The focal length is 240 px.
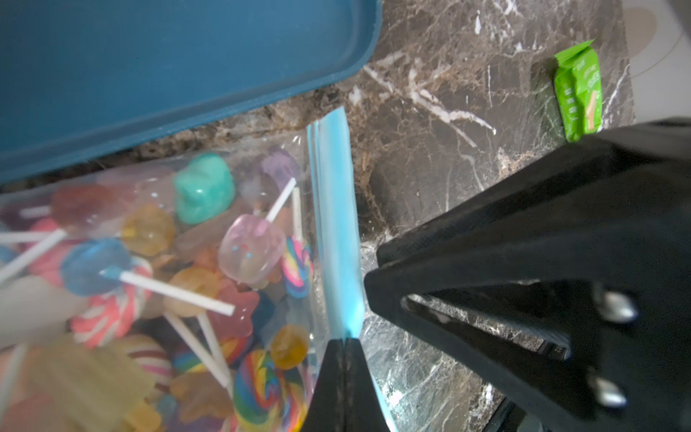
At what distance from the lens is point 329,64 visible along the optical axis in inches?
4.44

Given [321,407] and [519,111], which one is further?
[519,111]

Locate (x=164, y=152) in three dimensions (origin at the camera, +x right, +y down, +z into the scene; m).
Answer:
(-0.066, -0.022, 0.090)

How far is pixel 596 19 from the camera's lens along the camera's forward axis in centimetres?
23.9

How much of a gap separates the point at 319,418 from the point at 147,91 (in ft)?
0.359

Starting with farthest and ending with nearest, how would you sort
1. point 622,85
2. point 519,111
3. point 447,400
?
point 622,85 → point 519,111 → point 447,400

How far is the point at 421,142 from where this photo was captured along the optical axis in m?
0.146

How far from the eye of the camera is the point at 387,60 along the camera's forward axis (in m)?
0.133

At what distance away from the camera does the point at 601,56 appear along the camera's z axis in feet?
0.809

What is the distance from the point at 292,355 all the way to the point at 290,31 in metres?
0.123

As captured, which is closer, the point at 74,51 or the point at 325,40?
the point at 74,51

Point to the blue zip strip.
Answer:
(336, 224)

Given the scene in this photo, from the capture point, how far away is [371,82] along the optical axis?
0.422 feet

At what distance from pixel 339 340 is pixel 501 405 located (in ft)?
0.631

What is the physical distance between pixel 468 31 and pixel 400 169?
0.343ft

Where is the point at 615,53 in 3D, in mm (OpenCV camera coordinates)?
(295, -165, 260)

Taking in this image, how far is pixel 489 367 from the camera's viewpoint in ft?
0.234

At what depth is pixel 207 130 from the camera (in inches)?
3.78
